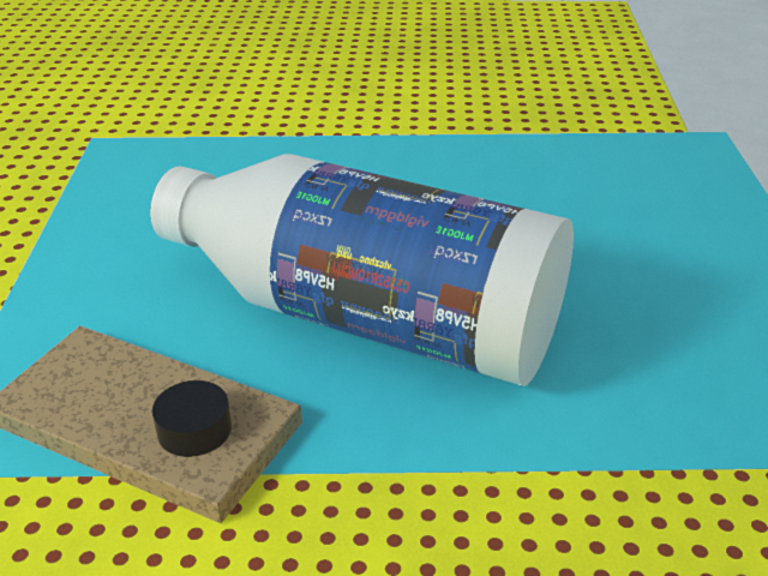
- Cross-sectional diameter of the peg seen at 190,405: 24 millimetres
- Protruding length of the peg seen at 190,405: 11 millimetres
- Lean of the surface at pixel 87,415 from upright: 90°
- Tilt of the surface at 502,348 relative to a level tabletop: 90°
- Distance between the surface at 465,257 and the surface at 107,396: 129 millimetres
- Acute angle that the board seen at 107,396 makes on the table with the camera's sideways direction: 27°
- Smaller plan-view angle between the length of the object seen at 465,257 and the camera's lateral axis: 26°
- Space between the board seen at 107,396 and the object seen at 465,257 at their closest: 34 millimetres
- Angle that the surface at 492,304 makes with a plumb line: 28°
